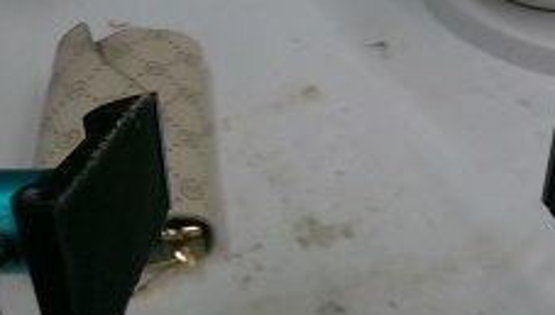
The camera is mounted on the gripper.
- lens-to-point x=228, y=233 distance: 197 mm
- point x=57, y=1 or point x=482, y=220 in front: Point x=482, y=220
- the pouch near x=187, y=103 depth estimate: 212 mm
